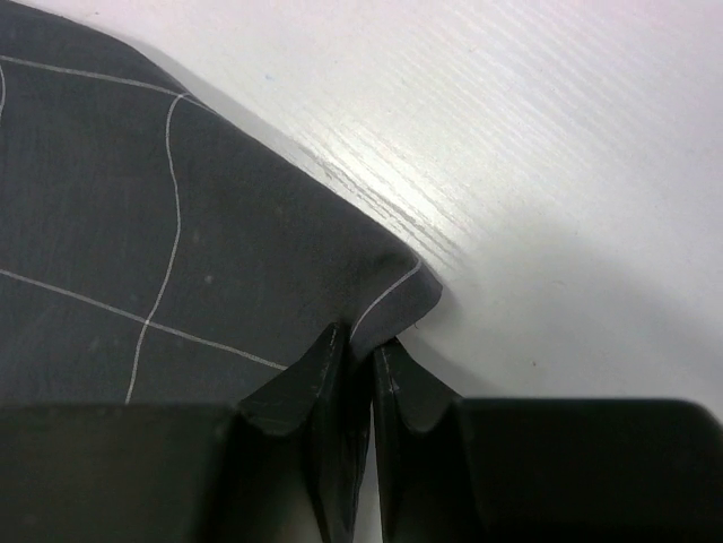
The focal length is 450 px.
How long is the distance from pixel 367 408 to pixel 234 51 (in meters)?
0.139

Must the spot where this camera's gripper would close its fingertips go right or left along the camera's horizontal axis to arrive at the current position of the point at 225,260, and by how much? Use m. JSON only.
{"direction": "left", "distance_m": 0.049}

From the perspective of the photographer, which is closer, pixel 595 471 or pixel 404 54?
pixel 595 471

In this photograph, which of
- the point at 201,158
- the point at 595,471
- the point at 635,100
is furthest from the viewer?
the point at 201,158

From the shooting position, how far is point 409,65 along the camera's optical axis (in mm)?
154

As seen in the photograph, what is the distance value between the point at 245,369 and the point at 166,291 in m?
0.043

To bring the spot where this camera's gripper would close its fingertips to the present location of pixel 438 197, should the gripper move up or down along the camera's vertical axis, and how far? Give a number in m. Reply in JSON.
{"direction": "up", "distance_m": 0.045}

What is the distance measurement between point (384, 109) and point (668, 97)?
8.9 cm

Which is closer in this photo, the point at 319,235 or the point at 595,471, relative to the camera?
the point at 595,471

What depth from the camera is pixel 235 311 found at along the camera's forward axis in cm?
16.3

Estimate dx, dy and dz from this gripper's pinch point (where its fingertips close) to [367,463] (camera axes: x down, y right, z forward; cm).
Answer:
(4.6, 0.3, 0.4)

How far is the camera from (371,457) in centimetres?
15.2

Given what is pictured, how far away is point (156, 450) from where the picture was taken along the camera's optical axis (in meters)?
0.032

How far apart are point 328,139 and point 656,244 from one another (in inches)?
4.43

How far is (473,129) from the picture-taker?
14.9 centimetres

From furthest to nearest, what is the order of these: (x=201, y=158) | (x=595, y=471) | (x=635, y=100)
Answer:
(x=201, y=158) > (x=635, y=100) > (x=595, y=471)

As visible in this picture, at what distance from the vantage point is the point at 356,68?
158 millimetres

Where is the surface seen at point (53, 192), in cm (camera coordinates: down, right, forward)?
(-3.2, -12.6, 18.2)

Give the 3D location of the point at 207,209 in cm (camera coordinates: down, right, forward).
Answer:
(-2.2, -5.6, 16.7)

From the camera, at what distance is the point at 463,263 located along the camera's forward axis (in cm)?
14.8

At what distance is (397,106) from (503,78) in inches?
1.43

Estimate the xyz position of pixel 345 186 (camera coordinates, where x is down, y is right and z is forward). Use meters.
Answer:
(-0.029, -0.004, 0.157)

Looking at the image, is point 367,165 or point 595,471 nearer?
point 595,471

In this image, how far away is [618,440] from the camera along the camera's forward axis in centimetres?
3.2

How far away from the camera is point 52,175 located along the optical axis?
182mm

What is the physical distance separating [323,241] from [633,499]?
13.1cm

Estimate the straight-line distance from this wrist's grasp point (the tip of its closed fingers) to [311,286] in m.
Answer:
0.023
